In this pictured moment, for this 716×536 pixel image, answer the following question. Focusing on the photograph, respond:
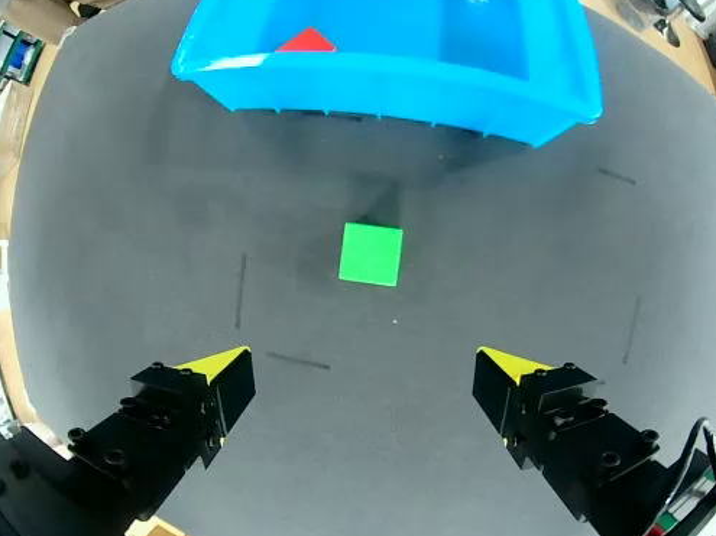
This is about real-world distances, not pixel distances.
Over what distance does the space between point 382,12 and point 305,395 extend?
0.923 ft

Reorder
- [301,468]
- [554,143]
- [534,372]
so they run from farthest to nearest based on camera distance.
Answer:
[301,468], [554,143], [534,372]

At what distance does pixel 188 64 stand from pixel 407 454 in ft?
0.920

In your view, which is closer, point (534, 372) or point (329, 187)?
point (534, 372)

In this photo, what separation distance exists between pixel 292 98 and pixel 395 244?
0.349ft

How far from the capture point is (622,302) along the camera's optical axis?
167mm

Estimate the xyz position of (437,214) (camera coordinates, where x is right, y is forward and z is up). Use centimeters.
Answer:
(4.8, 17.8, 3.2)

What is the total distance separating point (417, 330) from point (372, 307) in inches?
1.23

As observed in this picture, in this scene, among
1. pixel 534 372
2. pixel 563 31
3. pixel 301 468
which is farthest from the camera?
pixel 301 468

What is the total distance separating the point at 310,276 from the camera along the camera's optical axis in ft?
0.619

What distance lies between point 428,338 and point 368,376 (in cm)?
4.6

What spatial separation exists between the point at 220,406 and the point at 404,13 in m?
0.254

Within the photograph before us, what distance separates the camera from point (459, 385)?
0.184 m

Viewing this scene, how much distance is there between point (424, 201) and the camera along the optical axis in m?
0.179

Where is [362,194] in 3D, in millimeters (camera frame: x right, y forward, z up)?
(2, 182, 45)

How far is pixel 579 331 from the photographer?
0.567 ft

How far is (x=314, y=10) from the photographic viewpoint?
0.562 ft

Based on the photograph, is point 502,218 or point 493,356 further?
point 502,218

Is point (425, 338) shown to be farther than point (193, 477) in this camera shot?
No

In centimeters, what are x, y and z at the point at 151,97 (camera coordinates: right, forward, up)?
(-18.9, 19.6, 14.7)

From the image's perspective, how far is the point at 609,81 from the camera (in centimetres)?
15.3

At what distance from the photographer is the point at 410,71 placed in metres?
0.109

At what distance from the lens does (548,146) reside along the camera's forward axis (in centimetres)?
16.6
